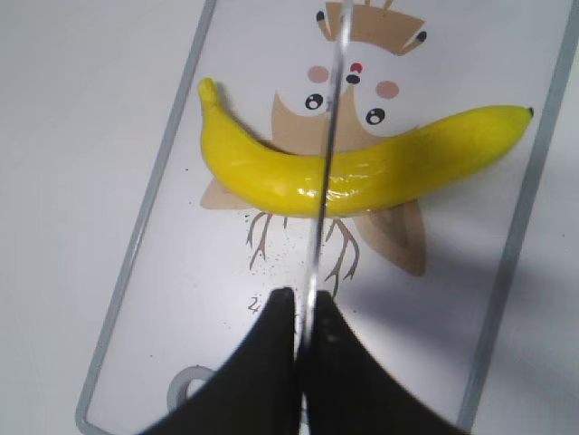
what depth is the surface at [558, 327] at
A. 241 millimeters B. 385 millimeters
A
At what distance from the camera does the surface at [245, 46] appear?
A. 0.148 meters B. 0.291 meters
B
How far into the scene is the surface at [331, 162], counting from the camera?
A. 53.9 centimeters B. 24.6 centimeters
B
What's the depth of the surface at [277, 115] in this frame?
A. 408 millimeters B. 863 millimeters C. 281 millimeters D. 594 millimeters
C
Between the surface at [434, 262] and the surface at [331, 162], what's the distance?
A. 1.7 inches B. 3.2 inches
B
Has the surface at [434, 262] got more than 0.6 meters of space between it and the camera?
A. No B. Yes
A
